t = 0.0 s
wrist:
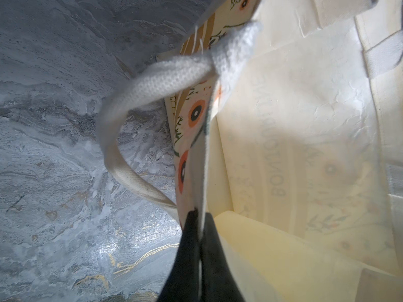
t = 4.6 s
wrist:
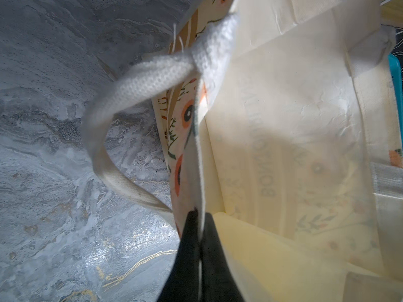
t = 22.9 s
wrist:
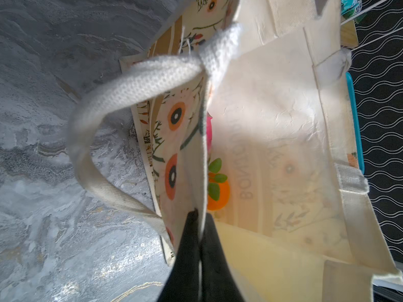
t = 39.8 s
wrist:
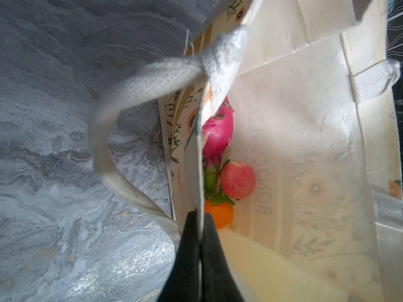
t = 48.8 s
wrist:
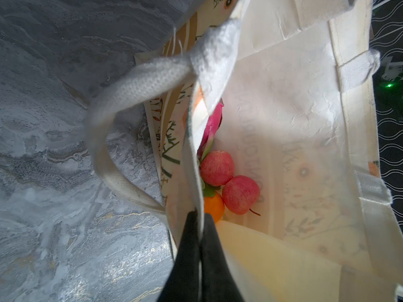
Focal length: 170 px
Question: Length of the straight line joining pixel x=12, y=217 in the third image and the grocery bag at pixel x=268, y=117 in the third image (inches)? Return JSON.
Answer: {"result_in": 14.9}

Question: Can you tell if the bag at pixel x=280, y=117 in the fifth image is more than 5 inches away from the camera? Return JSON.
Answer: {"result": true}

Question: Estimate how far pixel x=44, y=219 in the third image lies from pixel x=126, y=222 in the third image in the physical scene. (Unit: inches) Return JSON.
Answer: {"result_in": 4.2}

